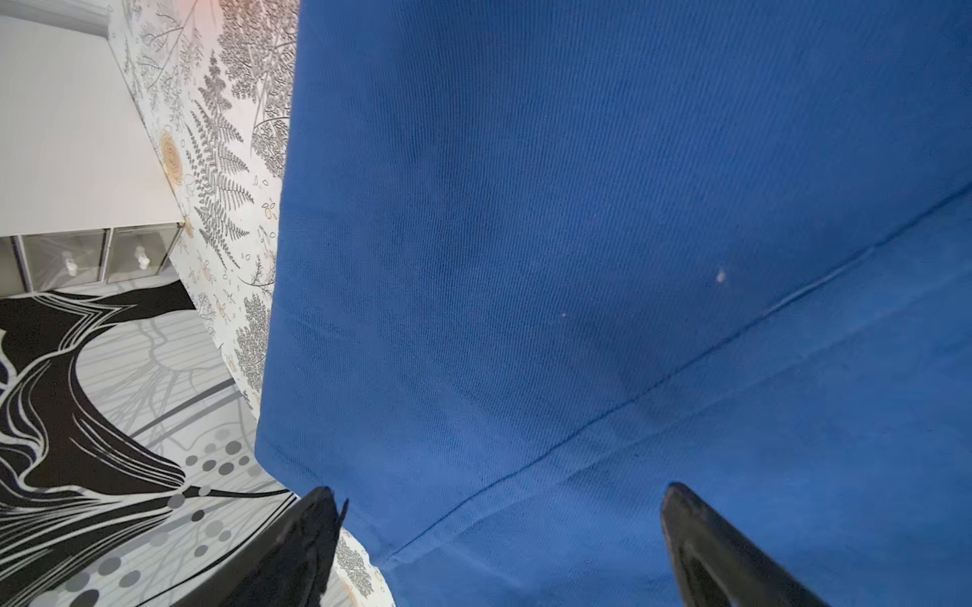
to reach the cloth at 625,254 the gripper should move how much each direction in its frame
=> 1.7 inches to the right, then 2.0 inches up, then 1.7 inches forward
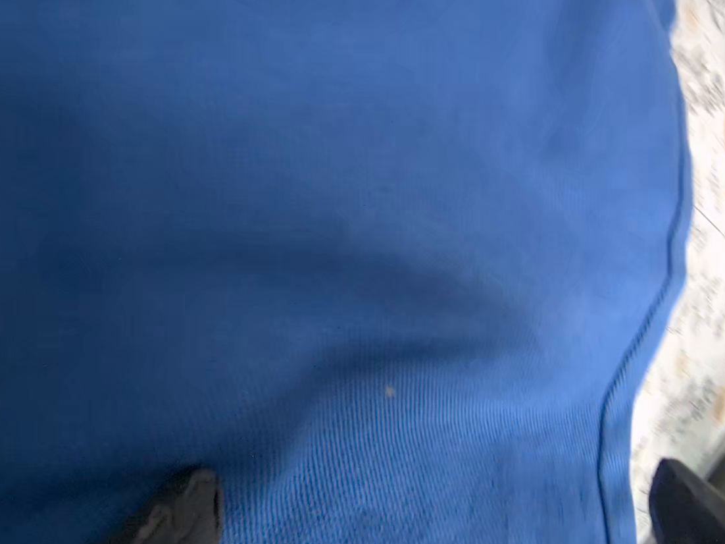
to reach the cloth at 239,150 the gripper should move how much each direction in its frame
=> 1.5 inches to the left, then 2.4 inches up, then 1.1 inches forward
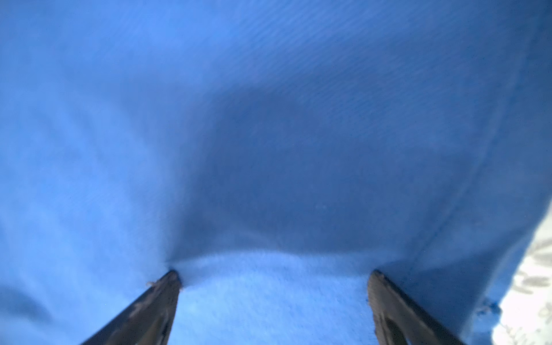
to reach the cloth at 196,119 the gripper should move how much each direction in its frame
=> 1.2 inches to the left, then 2.8 inches up, then 0.6 inches forward
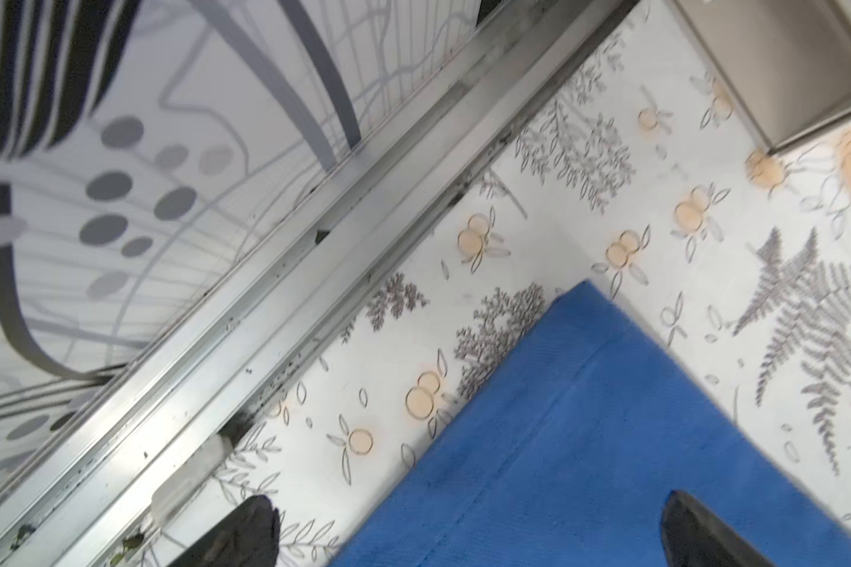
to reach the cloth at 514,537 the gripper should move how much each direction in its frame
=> 0.8 inches to the right, then 2.2 inches down, then 1.1 inches forward
